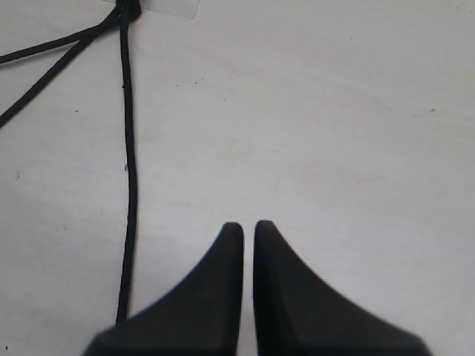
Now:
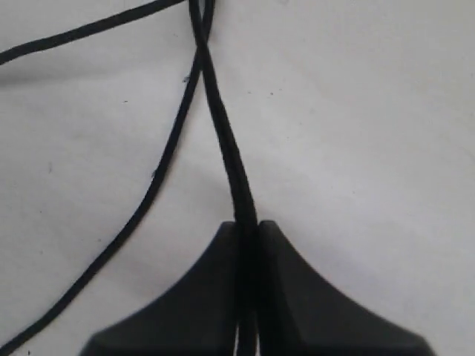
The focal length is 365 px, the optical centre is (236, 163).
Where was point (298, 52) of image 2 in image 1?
[216, 51]
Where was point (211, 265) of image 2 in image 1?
on the gripper
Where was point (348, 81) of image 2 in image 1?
[260, 64]
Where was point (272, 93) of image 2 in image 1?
[200, 84]
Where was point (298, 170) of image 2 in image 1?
[233, 136]
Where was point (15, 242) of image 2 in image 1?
out of view
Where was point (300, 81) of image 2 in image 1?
[222, 71]
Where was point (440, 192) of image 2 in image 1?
[354, 131]
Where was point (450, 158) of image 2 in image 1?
[355, 104]
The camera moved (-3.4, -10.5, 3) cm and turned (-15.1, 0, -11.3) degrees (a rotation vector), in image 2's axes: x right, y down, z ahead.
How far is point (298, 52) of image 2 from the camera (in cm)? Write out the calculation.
Match in image 1: (216, 51)
Lens distortion: small
Corrected for the turn = (216, 51) rotated by (15.1, 0, 11.3) degrees = (249, -68)
Parallax in y = -68 - 52 = -120 px
Pixels from centre = -68 - 163 = -231 px
Depth = (focal length * move down - pixels from centre * move ahead) / parallax = (365 * (-10.5) - (-231) * 3) / (-120) = (-3832.5 - (-693)) / (-120) = -3139.5 / (-120) = 26.2 cm
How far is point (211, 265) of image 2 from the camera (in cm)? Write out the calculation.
Match in image 1: it moves with the camera, so can't triangulate
Depth by eye ~ 8.6 cm
